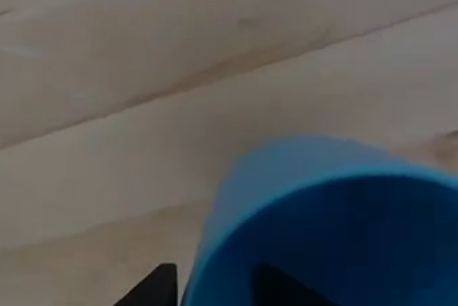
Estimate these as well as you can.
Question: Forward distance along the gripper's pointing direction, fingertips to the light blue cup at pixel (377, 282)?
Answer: 3.8 centimeters.

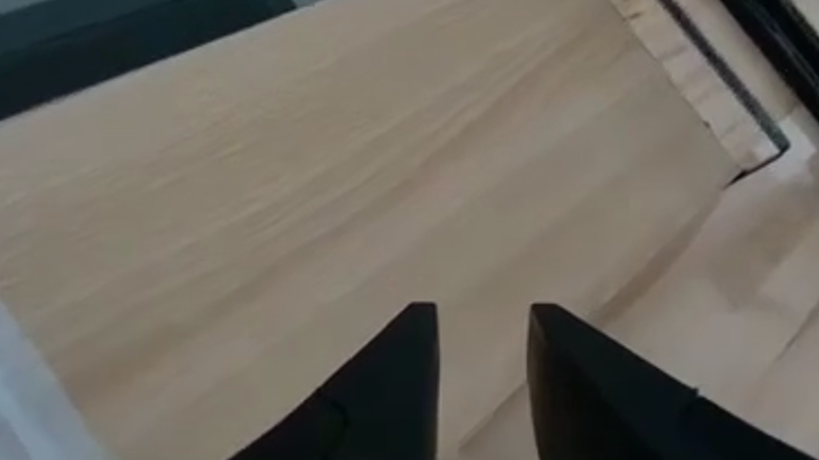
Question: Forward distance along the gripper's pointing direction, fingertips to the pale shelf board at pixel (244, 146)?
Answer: 19.7 centimeters.

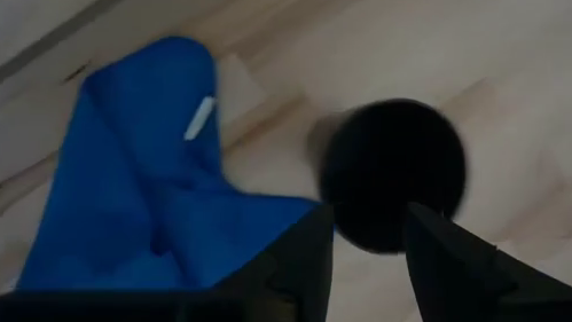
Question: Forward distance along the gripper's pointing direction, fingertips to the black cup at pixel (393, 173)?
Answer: 7.8 centimeters.

